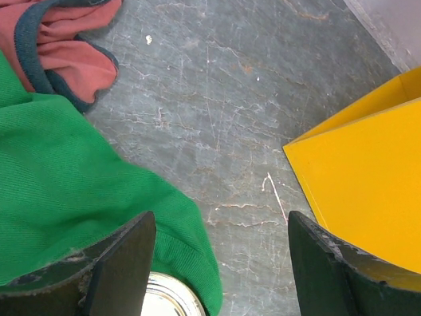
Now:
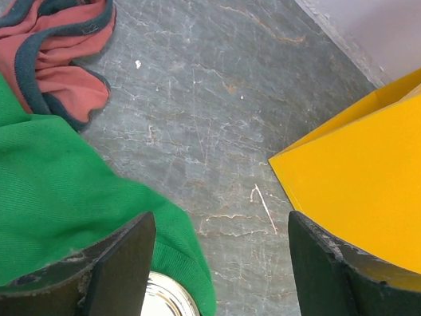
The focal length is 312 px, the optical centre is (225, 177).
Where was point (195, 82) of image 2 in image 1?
[209, 61]
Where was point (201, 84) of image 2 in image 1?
[215, 64]
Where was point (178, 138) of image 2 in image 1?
[189, 122]
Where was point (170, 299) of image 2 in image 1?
[175, 300]
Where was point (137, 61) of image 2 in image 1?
[148, 37]
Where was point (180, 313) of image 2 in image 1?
[185, 314]
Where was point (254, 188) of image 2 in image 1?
[267, 177]
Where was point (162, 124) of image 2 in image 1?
[172, 106]
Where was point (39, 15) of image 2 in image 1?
out of view
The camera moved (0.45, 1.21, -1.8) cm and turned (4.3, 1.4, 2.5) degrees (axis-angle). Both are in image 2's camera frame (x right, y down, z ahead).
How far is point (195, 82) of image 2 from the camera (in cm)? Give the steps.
Match in image 1: (209, 61)
Lens distortion: small
Without the rotation = (209, 61) rotated by (-4.3, -1.4, -2.5) degrees = (197, 88)
Parallax in y = 88 - 82 = 6 px, too small to triangulate
Depth by eye ~ 39.0 cm
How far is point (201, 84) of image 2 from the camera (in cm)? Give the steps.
Match in image 1: (215, 64)
Lens distortion: small
Without the rotation = (215, 64) rotated by (-4.3, -1.4, -2.5) degrees = (203, 90)
Parallax in y = 90 - 84 = 6 px, too small to triangulate
Depth by eye ~ 39.4 cm
